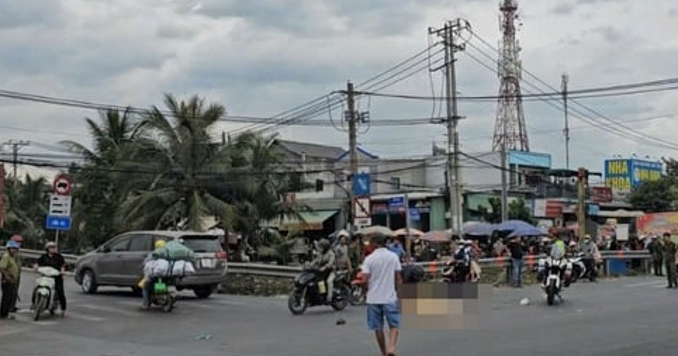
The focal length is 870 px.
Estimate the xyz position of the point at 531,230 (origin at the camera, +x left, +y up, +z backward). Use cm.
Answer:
(-837, -227, -3815)

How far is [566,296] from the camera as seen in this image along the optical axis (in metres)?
22.7

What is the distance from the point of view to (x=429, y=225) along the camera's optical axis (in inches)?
2055

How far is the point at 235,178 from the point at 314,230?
21738mm

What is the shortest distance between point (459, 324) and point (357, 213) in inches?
570

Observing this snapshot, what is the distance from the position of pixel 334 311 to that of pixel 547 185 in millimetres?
44800

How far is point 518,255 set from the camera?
87.3 ft

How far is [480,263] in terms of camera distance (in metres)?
28.9

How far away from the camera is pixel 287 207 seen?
37.4m

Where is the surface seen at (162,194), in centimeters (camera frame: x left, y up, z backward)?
(686, -66, -3401)

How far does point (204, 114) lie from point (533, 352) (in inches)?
1034

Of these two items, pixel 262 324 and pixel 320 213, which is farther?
pixel 320 213

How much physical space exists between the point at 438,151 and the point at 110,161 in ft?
101

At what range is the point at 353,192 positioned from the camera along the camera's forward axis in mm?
28976

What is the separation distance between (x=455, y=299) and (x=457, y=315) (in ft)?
0.85

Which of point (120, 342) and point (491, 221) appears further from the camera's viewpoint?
point (491, 221)

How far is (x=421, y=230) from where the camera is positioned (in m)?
52.3

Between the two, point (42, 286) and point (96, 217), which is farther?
point (96, 217)

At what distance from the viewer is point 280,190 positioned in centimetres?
3735

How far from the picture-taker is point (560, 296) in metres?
21.4

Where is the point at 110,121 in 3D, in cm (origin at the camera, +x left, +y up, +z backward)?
(1091, 268, -4172)

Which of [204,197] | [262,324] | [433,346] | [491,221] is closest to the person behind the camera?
[433,346]

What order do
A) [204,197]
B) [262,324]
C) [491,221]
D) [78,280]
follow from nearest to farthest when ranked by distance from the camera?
[262,324] → [78,280] → [204,197] → [491,221]
